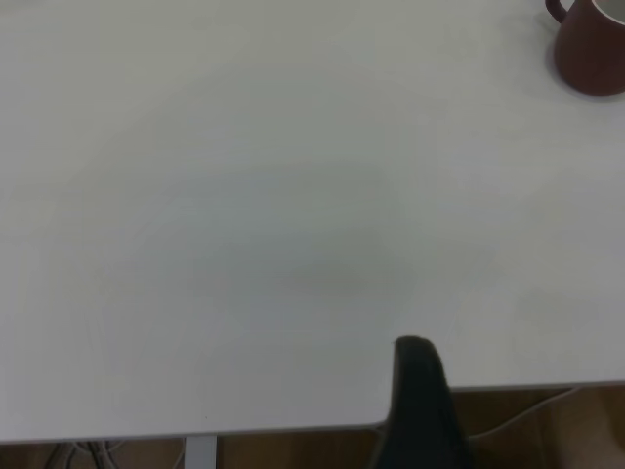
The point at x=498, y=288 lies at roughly 49.3 cm from the camera.
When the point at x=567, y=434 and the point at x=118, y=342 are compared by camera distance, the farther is the point at x=567, y=434.
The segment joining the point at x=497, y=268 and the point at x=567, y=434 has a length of 75.0 cm.
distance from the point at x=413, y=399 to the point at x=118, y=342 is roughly 41.3 cm
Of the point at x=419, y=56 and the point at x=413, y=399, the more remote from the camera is the point at x=419, y=56.
